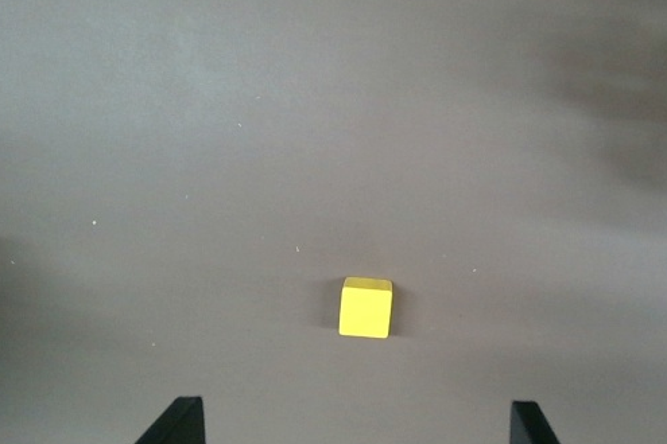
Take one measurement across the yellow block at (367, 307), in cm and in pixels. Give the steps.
Physical size ~ 4.8 cm
Endpoints: (342, 305), (390, 309)
Apparent size = sqrt((390 - 342)**2 + (309 - 305)**2) = 48 px
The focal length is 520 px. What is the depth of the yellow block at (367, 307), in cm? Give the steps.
Depth = focal length * physical size / apparent size = 520 * 4.8 / 48 = 52.0 cm
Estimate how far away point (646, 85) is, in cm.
53.7
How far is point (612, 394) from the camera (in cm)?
58.0
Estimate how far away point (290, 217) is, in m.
0.56
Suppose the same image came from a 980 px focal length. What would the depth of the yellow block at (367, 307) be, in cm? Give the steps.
Depth = focal length * physical size / apparent size = 980 * 4.8 / 48 = 98.0 cm
